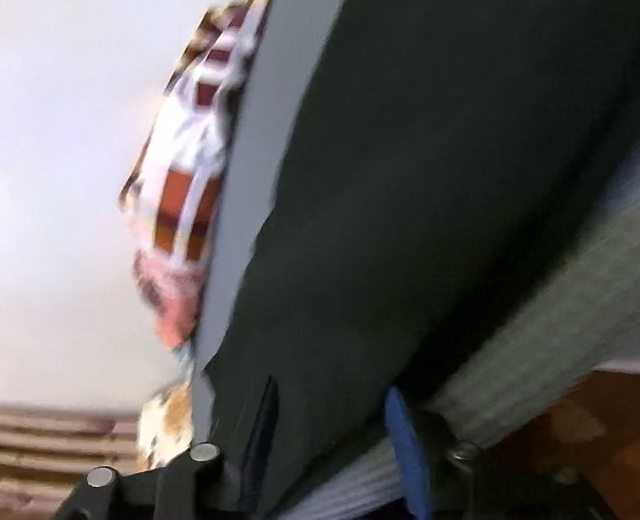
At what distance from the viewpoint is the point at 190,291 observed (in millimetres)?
695

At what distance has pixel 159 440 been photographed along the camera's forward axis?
0.993m

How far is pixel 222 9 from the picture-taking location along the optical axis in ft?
1.533

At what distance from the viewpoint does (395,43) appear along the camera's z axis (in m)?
0.146

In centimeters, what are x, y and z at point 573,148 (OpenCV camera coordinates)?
(6.9, -3.3, 7.6)

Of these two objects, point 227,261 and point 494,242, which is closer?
point 494,242

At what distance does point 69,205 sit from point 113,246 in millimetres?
161

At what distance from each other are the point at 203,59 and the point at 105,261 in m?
0.577

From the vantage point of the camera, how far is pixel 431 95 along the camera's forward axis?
128 millimetres

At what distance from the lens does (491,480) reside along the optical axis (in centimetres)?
6.2

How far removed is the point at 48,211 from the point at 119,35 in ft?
1.441

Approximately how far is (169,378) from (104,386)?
0.930 ft

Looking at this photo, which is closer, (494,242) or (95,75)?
(494,242)

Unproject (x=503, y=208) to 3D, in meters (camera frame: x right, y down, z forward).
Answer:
(0.054, -0.016, 0.095)

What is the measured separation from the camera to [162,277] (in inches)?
26.12

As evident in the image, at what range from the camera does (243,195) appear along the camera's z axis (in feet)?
1.418

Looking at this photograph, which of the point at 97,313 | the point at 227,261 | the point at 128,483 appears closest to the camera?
the point at 128,483
